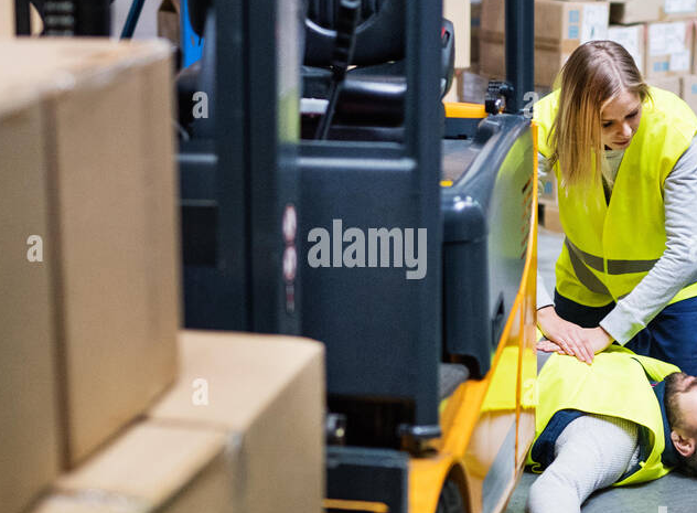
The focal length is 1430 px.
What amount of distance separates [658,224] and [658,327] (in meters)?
0.37

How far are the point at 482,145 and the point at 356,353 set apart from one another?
107 centimetres

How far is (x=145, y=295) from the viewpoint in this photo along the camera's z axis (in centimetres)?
182

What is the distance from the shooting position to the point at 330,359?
2.85 metres

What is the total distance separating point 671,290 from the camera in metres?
4.74

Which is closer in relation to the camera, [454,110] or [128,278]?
[128,278]

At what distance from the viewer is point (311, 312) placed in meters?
2.84

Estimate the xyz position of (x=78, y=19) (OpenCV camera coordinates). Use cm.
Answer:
(-42, -37, 227)

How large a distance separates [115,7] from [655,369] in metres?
5.02

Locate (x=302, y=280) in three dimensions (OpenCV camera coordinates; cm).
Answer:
(-9, 5, 280)

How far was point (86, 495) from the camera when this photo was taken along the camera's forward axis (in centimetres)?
158

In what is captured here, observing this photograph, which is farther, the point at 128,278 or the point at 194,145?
the point at 194,145

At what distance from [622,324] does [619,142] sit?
60cm

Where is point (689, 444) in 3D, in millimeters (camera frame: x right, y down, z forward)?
(1077, 591, 4493)

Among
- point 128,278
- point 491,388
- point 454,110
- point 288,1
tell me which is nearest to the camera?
point 128,278

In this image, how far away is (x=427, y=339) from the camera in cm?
280

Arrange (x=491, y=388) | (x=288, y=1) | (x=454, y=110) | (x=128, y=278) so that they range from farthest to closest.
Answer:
1. (x=454, y=110)
2. (x=491, y=388)
3. (x=288, y=1)
4. (x=128, y=278)

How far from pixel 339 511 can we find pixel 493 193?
0.92 m

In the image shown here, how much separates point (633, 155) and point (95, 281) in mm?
3311

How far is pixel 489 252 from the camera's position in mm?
3172

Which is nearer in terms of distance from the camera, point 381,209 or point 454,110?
point 381,209

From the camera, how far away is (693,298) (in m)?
4.96

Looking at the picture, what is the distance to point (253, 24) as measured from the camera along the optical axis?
95.9 inches
